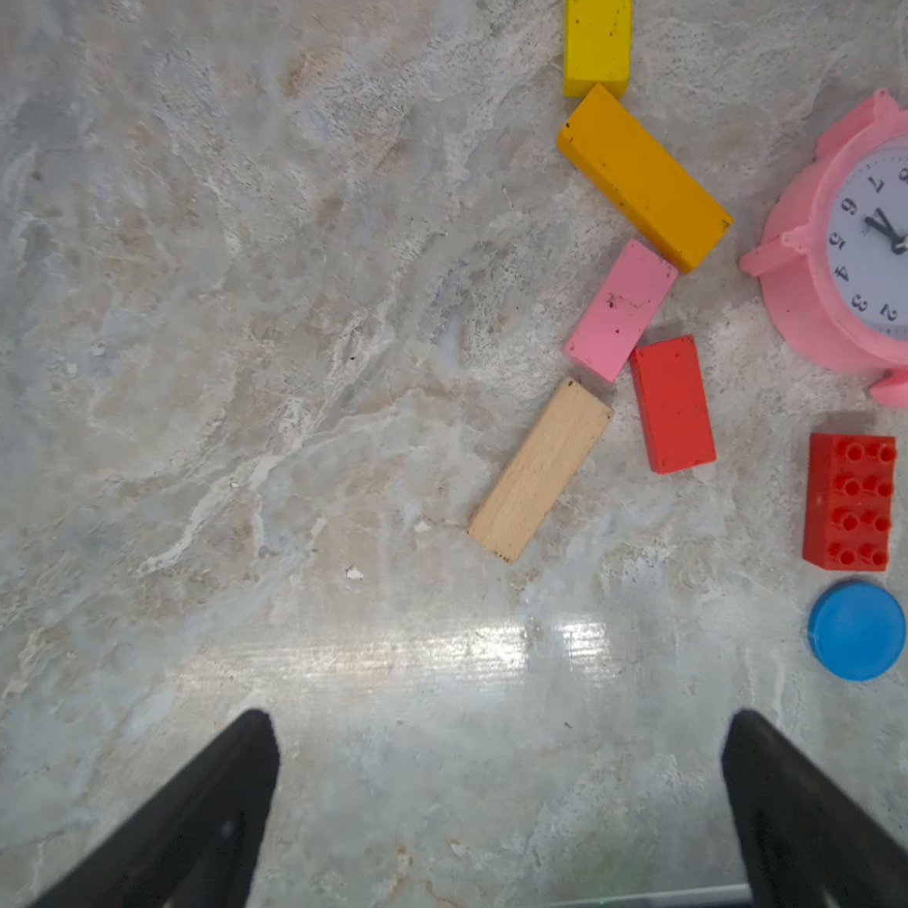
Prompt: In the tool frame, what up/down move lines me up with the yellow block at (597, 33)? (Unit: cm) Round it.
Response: up by 14

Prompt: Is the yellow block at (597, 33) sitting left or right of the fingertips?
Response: right

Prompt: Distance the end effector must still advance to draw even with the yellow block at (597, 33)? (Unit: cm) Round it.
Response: 25

